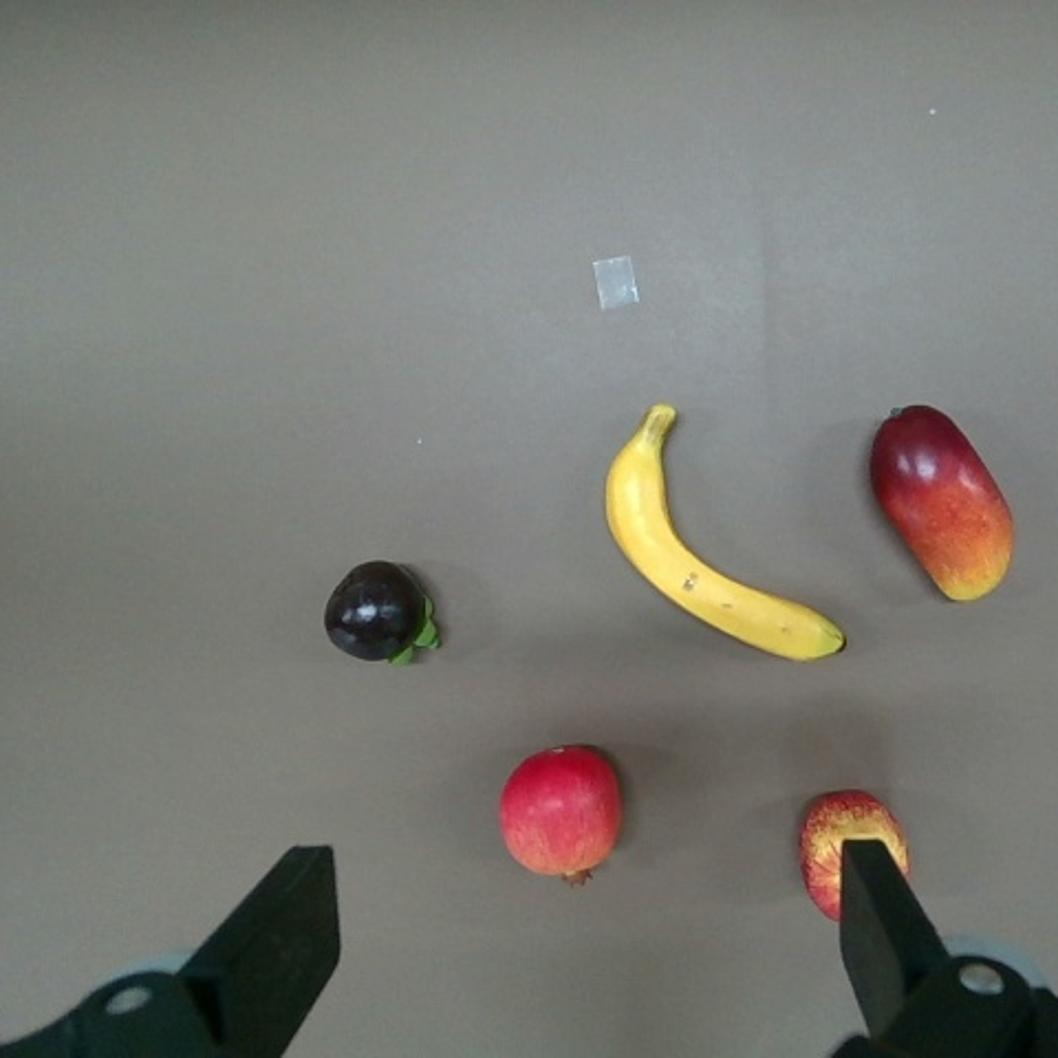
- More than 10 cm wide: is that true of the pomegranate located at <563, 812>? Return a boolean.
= false
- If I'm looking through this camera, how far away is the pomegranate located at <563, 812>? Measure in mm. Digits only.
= 514
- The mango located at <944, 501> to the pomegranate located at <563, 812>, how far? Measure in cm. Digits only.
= 28.9
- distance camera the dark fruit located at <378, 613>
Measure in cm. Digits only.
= 52.0
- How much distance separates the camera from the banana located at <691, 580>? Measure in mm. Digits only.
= 516
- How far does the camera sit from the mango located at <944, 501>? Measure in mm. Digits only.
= 482
